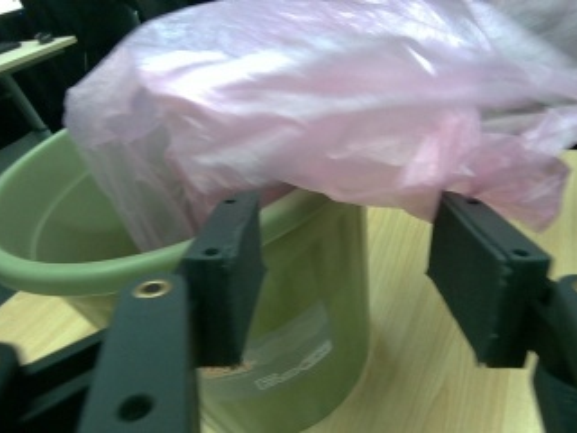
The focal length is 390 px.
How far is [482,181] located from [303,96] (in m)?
0.05

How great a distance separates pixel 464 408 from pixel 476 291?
0.727 feet

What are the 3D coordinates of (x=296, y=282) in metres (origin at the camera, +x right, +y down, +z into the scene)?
(0.004, 0.030, 0.179)

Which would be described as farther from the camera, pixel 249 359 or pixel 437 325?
pixel 437 325

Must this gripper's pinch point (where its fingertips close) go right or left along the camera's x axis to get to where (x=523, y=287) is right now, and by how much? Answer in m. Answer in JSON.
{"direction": "right", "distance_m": 0.026}

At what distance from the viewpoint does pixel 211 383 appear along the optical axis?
21.0 cm

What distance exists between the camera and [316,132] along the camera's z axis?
10.8 cm

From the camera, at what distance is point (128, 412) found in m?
0.05

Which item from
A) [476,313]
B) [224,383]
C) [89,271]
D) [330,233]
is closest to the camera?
[476,313]

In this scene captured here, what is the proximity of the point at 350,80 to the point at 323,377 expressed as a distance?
7.62 inches

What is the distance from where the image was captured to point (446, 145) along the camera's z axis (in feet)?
0.32

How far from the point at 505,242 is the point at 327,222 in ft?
0.33

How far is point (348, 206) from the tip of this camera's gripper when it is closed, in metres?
0.08

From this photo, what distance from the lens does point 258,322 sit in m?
0.18

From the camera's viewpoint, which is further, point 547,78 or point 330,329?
point 330,329

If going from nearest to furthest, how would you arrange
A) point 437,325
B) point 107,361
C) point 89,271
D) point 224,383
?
point 107,361
point 89,271
point 224,383
point 437,325

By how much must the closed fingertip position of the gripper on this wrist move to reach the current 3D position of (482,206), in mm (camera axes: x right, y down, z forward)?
(29, -9, -20)

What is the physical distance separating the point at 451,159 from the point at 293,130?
43 mm

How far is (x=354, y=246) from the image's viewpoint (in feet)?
0.69

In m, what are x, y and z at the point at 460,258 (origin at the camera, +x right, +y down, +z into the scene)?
(0.040, 0.010, 0.089)

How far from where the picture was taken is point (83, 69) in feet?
6.59

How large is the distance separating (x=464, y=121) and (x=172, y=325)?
0.275ft

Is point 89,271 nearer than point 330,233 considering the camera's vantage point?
Yes

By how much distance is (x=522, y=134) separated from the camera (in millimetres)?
98

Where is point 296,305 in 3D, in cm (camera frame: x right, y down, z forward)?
(0.4, 4.3, 18.8)

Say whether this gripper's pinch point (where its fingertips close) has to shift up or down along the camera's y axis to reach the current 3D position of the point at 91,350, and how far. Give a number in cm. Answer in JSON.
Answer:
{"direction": "down", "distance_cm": 1.7}

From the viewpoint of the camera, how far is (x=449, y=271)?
0.09 m
